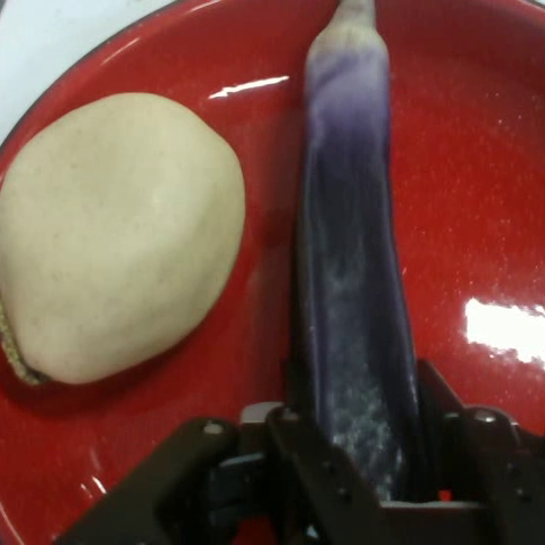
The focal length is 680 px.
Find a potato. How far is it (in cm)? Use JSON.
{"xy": [112, 234], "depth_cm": 18.3}
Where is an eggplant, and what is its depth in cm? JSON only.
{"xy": [352, 274], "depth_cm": 18.8}
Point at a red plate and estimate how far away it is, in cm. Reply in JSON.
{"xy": [514, 203], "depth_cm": 24.0}
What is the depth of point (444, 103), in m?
0.255
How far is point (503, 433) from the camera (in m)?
0.127
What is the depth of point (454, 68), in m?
0.251
